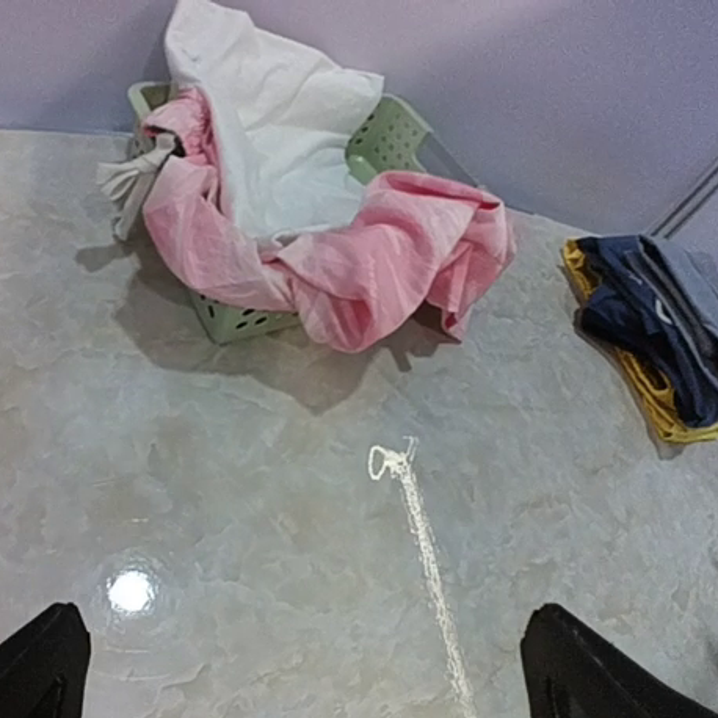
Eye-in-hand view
Is the white garment at (276,126) sitting left or right of the fingertips? left
Along the tool's pointing axis, how far past the tip is the white garment at (276,126)? 0.426 meters
left/right distance from the fingertips to the pink garment at (339,259) right 0.019 meters
If I'm looking through this camera, how far away is the pink garment at (339,259)? 0.291 meters
